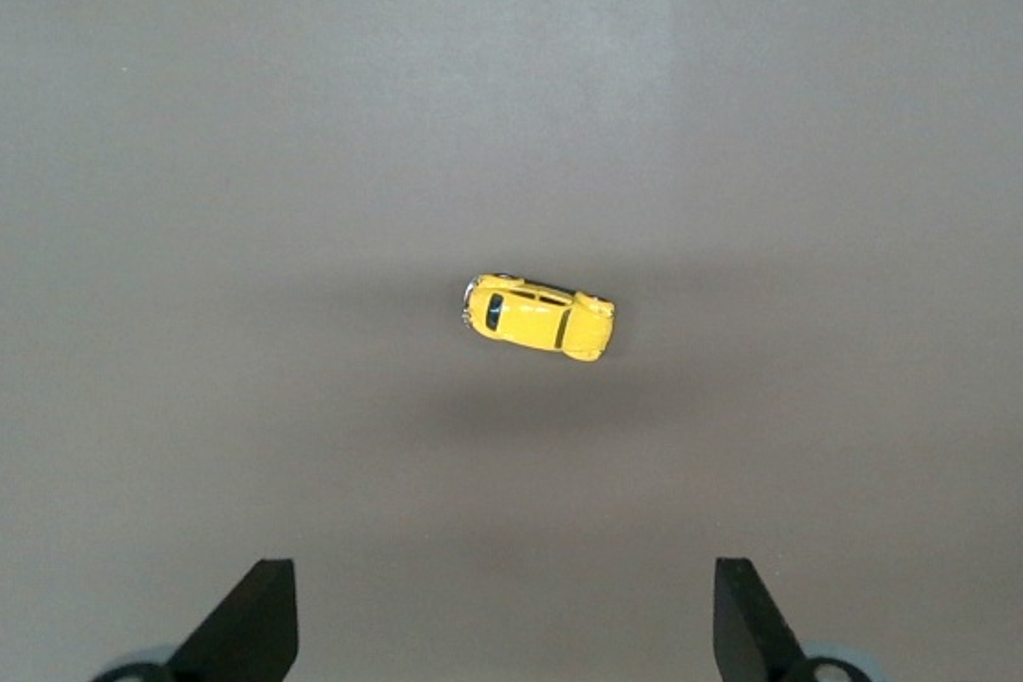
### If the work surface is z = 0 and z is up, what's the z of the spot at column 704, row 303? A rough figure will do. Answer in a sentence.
It's 0 inches up.

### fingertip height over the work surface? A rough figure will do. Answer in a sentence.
I'd estimate 15 inches.

